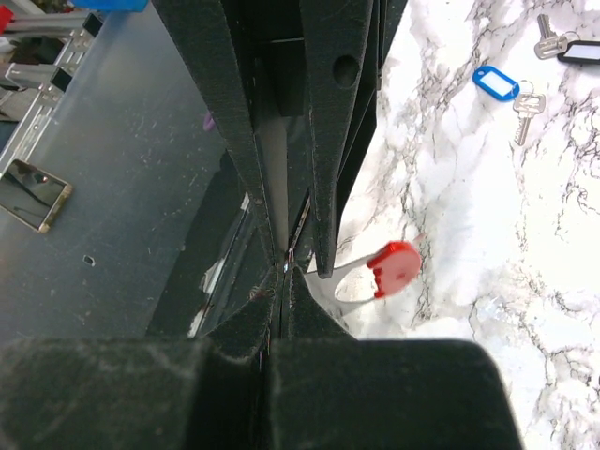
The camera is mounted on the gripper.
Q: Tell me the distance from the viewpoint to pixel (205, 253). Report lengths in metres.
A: about 0.401 metres
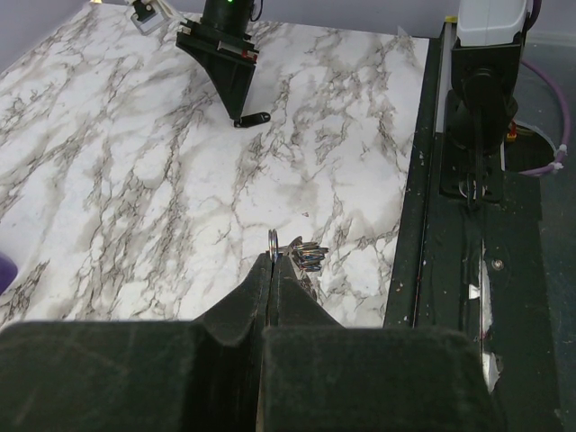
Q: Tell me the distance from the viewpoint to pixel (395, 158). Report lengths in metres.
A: about 0.461 metres
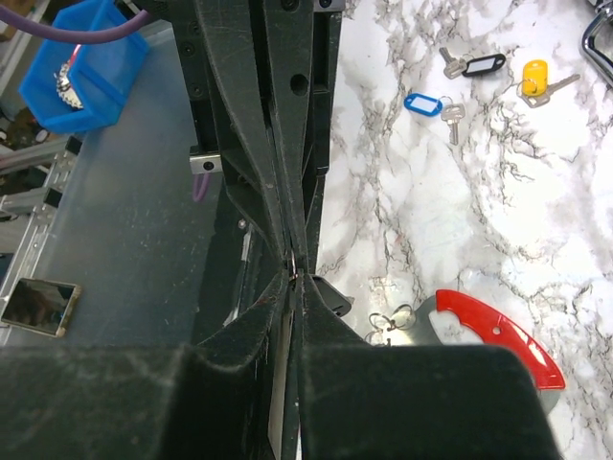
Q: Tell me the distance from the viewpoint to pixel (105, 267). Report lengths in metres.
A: about 0.564 metres
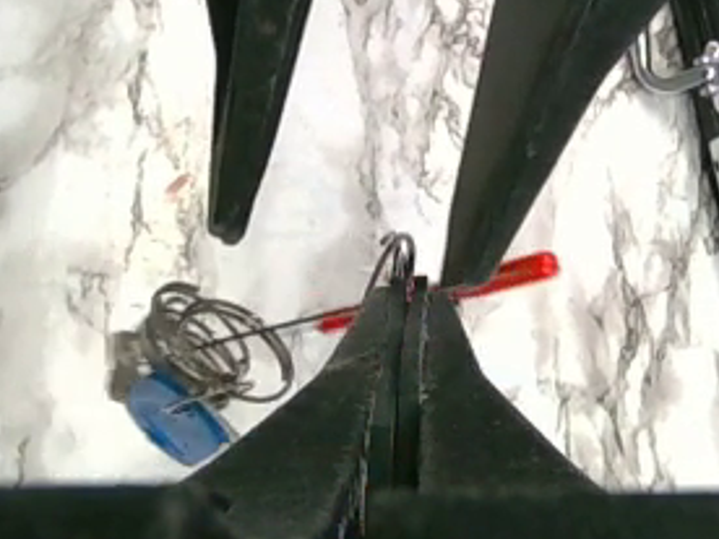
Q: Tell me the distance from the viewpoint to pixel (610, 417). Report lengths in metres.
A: about 0.451 metres
